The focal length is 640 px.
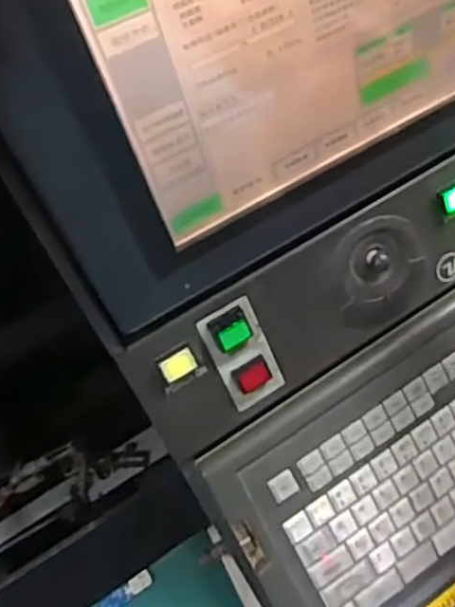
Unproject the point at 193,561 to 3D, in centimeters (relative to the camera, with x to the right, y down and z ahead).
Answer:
(-2.5, 21.1, 59.3)

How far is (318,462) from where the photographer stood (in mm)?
490

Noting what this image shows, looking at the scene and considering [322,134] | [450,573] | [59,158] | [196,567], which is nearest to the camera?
[59,158]

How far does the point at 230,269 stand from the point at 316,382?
12.1 cm

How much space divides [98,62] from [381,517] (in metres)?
0.384

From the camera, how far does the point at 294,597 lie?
0.499 m

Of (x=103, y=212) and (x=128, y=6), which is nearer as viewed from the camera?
(x=128, y=6)

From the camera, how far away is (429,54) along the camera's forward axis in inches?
14.66

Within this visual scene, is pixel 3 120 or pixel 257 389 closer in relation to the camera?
pixel 3 120

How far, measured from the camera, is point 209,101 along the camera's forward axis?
0.323 meters

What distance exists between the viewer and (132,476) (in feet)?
2.132

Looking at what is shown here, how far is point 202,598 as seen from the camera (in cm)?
58.5

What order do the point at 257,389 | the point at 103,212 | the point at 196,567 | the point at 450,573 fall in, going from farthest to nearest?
the point at 196,567 > the point at 450,573 > the point at 257,389 > the point at 103,212

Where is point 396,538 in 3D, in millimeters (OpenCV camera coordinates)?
(127, 171, 507)

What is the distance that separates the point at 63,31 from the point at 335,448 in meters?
0.349

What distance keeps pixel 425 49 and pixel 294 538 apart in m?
0.348

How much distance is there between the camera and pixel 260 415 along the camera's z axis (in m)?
0.474

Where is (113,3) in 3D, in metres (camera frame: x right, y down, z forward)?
(-0.050, -0.130, 0.268)

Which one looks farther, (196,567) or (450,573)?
(196,567)

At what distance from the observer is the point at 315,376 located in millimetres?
477

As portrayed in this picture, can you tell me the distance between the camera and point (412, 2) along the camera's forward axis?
0.339 m

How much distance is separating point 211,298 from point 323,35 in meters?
0.181

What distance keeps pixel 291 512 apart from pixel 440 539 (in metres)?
0.123
